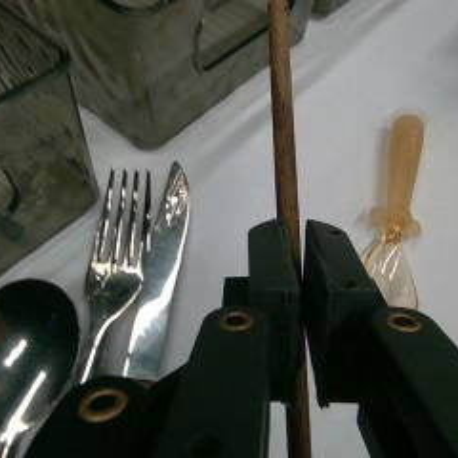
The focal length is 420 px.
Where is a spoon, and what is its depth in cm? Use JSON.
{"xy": [25, 329], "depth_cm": 14.4}
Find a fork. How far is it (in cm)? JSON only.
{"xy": [113, 285], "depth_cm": 17.3}
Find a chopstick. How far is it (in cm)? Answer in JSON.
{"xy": [298, 424], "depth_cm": 8.6}
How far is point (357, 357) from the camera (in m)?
0.08
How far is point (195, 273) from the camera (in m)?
0.18
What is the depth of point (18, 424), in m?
0.14
